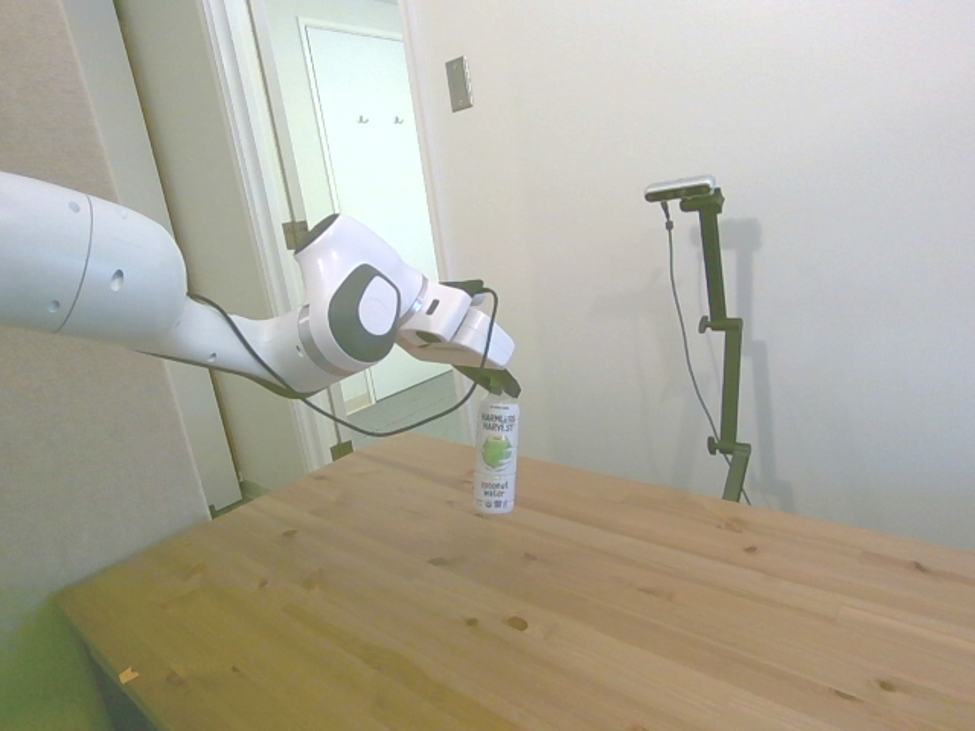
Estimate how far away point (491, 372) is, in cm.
79.7
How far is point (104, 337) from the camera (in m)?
0.48
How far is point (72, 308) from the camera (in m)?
0.44
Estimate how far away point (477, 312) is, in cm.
70.4
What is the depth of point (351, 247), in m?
0.65
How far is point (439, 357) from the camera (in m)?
0.81
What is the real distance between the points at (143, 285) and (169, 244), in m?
0.04
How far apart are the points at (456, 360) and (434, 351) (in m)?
0.03
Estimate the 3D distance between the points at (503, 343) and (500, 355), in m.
0.01
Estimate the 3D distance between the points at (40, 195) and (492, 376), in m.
0.51
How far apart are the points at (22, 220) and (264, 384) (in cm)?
30.5
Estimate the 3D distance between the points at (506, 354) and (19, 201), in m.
0.47
